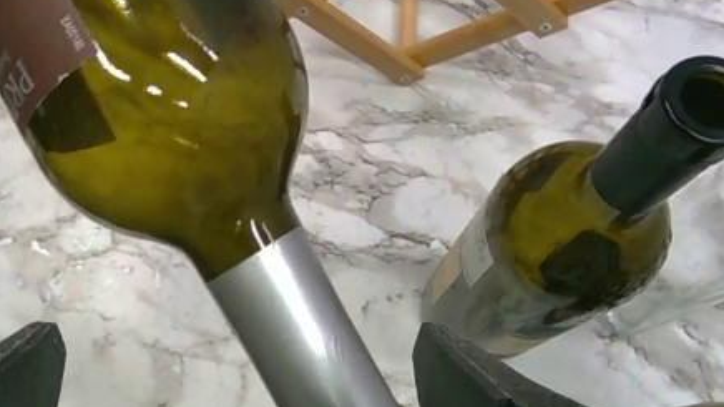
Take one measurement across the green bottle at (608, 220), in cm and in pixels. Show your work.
Physical span ≈ 6.5 cm
Edge pixels: (561, 142), (648, 284)
Span in pixels = √((648 - 561)² + (284 - 142)²) = 167 px
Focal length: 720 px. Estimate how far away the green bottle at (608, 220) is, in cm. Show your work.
Depth = focal length · physical span / span in pixels = 720 · 6.5 / 167 = 28.0 cm
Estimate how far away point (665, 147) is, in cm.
21.3
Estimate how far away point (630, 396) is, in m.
0.461
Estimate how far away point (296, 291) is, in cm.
17.4
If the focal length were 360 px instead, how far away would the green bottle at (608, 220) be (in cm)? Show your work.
Depth = focal length · physical span / span in pixels = 360 · 6.5 / 167 = 14.0 cm
